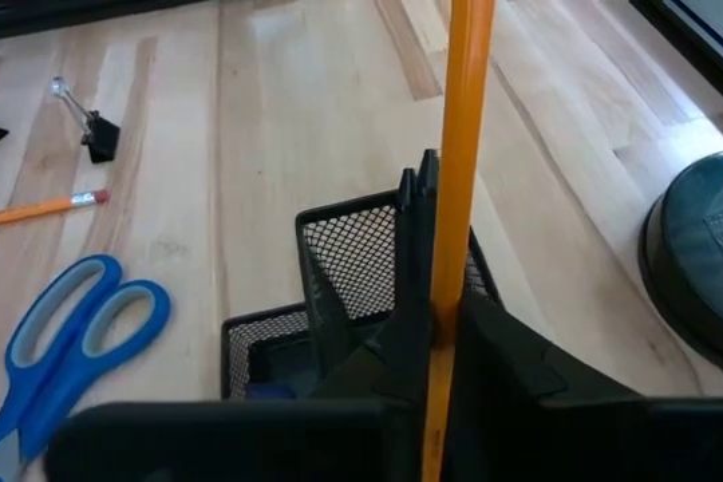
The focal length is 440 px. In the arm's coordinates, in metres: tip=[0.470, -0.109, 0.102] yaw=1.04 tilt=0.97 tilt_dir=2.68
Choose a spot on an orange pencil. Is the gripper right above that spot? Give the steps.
Orange pencil: at (86, 198)
Spot straight below the gripper: (452, 313)
Offset right in the image: about -0.233 m
Offset up in the image: about 0.134 m
Image right, in the arm's axes = (cos(yaw), sin(yaw)) = (cos(1.04), sin(1.04)) = (0.506, 0.862)
Image up, in the arm's axes = (-sin(yaw), cos(yaw)) = (-0.862, 0.506)
Move = offset right * image right + offset up * image up = -0.233 * (0.506, 0.862) + 0.134 * (-0.862, 0.506) = (-0.233, -0.133) m
Goal = tip + move = (0.470, -0.109) + (-0.233, -0.133) = (0.237, -0.242) m
Distance to move = sqrt((-0.233)^2 + (-0.133)^2) = 0.268 m
Lined up (within 0.02 m)? 0.268 >= 0.02, so no
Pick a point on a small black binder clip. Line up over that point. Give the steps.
Small black binder clip: at (101, 133)
Spot straight below the gripper: (452, 313)
Offset right in the image: about -0.239 m
Offset up in the image: about 0.186 m
Image right, in the arm's axes = (cos(yaw), sin(yaw)) = (cos(1.04), sin(1.04)) = (0.506, 0.862)
Image up, in the arm's axes = (-sin(yaw), cos(yaw)) = (-0.862, 0.506)
Move = offset right * image right + offset up * image up = -0.239 * (0.506, 0.862) + 0.186 * (-0.862, 0.506) = (-0.281, -0.112) m
Goal = tip + move = (0.470, -0.109) + (-0.281, -0.112) = (0.189, -0.221) m
Distance to move = sqrt((-0.281)^2 + (-0.112)^2) = 0.302 m
Lined up already (within 0.02 m)? 0.302 >= 0.02, so no
